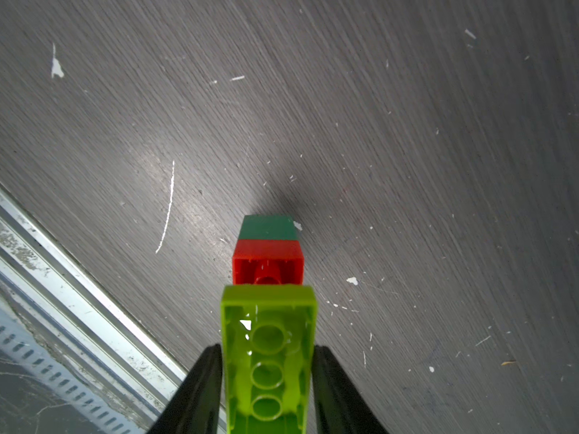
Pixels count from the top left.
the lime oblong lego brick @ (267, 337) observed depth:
0.08 m.
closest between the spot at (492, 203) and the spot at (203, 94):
The spot at (203, 94).
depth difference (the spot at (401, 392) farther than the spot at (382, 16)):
0.10 m.
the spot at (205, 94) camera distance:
0.17 m.
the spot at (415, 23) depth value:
0.17 m.
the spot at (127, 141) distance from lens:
0.18 m.
